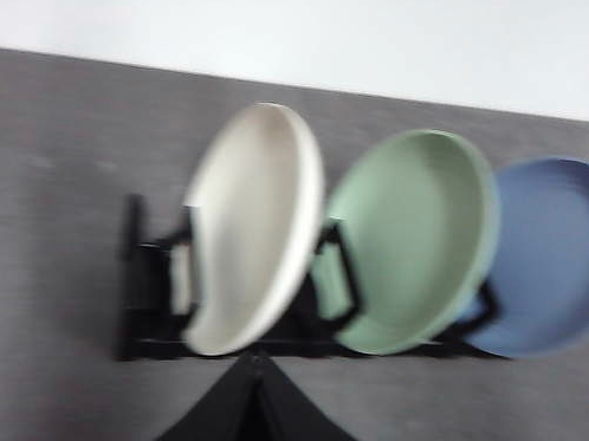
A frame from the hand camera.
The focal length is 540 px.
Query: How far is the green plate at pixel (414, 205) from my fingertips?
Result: 38.9cm.
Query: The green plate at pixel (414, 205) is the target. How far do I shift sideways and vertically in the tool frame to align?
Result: 14.1cm right, then 4.8cm down.
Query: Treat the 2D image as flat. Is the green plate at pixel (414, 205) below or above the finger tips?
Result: Above.
